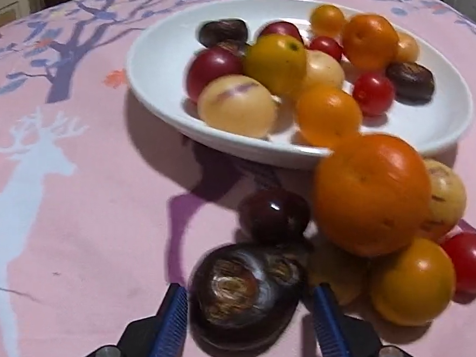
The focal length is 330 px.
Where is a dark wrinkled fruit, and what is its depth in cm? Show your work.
Location: (246, 289)
Edges: (239, 353), (252, 244)
Apparent span = sqrt((252 - 239)**2 + (353 - 244)**2) = 110 px
Actual span ~ 4.3 cm
Depth = focal length * actual span / apparent span = 330 * 4.3 / 110 = 12.9 cm
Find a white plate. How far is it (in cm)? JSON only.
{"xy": [159, 58], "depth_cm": 23.0}
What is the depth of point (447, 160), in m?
0.195
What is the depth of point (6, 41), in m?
0.360
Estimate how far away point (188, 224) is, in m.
0.163
